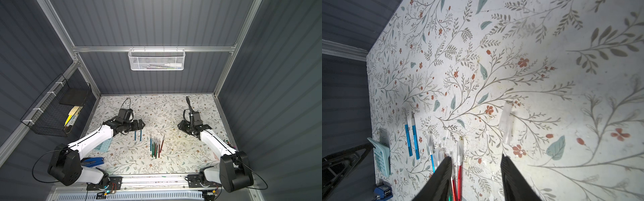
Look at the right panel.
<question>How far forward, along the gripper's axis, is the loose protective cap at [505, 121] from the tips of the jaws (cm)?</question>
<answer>about 8.3 cm</answer>
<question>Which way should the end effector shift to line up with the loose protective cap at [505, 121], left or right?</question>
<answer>right</answer>
